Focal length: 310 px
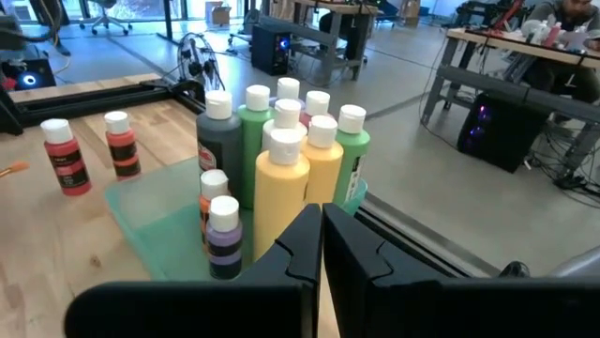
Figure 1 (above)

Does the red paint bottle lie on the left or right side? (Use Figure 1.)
left
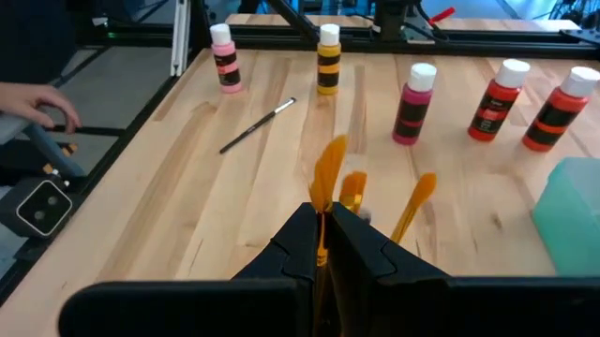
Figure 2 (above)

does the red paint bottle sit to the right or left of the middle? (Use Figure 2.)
right
